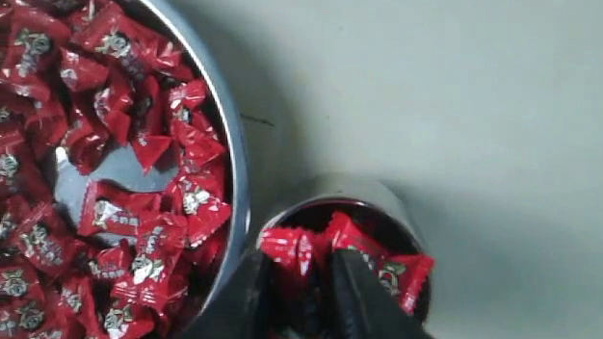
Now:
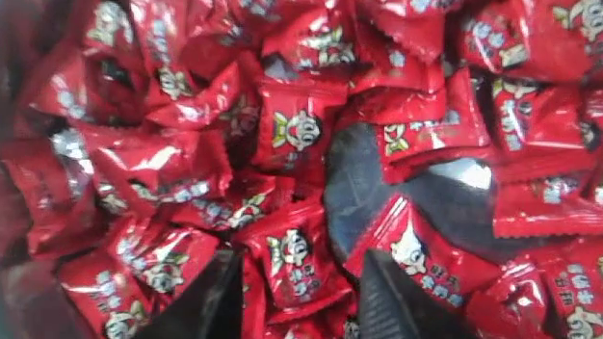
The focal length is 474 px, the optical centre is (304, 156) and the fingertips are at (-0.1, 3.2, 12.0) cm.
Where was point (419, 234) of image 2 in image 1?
[107, 196]
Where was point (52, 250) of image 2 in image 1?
out of view
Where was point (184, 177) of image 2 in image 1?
out of view
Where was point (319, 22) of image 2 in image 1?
out of view
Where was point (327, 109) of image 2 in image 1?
[15, 147]
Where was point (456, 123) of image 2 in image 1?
[80, 126]
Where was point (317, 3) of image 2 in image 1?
out of view
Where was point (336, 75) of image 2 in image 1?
[9, 127]
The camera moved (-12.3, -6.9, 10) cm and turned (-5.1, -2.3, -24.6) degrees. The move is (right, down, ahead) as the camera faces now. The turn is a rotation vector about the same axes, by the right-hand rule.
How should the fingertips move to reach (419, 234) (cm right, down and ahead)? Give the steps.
In image 1: (107, 196)
Lens distortion: small
Corrected for the turn = (107, 196) rotated by (5.1, 2.3, 24.6) degrees = (138, 74)
Parallax in x = 138 - 419 = -281 px
Pixels from centre = 138 - 304 = -166 px
Depth = (focal length * move right - pixels from centre * move ahead) / parallax = (474 * (-12.3) - (-166) * 10) / (-281) = (-5830.2 - (-1660)) / (-281) = -4170.2 / (-281) = 14.8 cm
Right of the camera = (x - centre x) * depth / focal length = (419 - 304) * 14.8 / 474 = 3.6 cm
Down from the camera = (y - centre y) * depth / focal length = (234 - 156) * 14.8 / 474 = 2.4 cm
Offset = (right, down, depth) - fingertips = (3.6, 2.4, 14.8) - (-0.1, 3.2, 12.0) = (3.7, -0.8, 2.8) cm
Between the fingers? no
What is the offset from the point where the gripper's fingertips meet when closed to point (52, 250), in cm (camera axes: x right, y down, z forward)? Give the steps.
In image 1: out of view, so can't triangulate
Depth by eye ~ 15.3 cm
Right of the camera = (x - centre x) * depth / focal length = (52 - 304) * 15.3 / 474 = -8.1 cm
Down from the camera = (y - centre y) * depth / focal length = (250 - 156) * 15.3 / 474 = 3.0 cm
Offset = (right, down, depth) - fingertips = (-8.1, 3.0, 15.3) - (-0.1, 3.2, 12.0) = (-8.0, -0.2, 3.3) cm
Between the fingers? no
